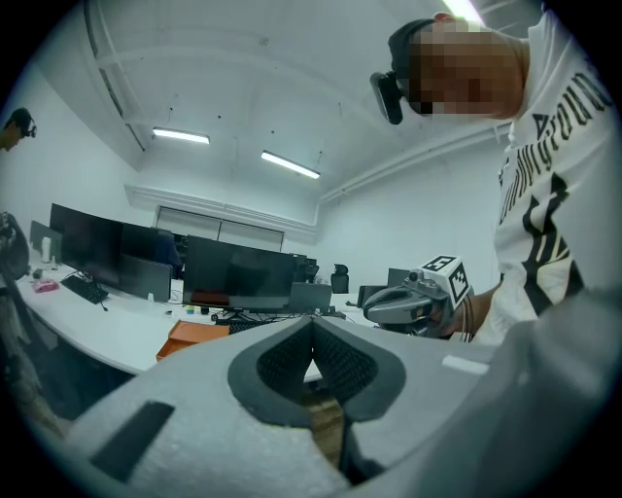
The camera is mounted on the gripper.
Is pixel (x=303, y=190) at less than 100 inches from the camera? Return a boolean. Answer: False
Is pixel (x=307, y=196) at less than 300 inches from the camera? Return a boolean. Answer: True
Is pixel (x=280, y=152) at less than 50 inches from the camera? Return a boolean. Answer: False
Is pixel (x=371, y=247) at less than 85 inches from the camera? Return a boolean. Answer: False
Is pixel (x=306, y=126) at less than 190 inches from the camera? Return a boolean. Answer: True
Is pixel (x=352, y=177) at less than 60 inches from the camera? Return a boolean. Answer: False
